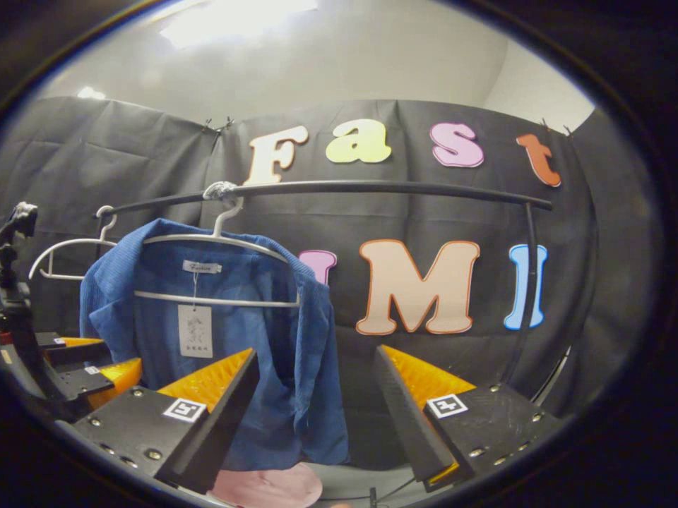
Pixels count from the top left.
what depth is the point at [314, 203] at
71.5 centimeters

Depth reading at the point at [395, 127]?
72.0 centimeters

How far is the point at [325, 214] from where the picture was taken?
69.9 centimeters

